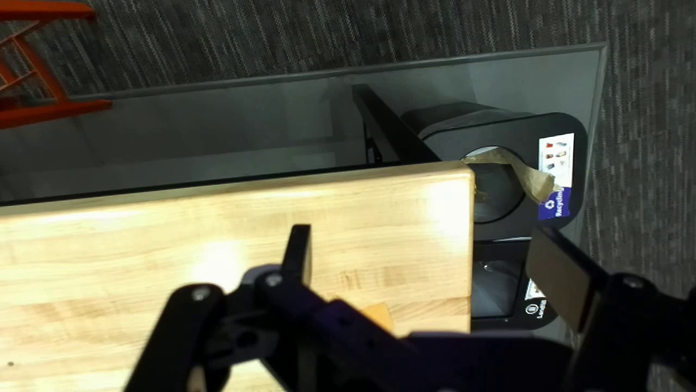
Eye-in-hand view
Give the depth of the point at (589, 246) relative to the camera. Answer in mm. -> 1629 mm
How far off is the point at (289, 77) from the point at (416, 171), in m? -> 0.977 m
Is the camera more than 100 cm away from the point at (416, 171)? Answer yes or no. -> no
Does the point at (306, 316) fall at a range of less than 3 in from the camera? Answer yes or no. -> no
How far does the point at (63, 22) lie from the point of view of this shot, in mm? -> 1219 mm
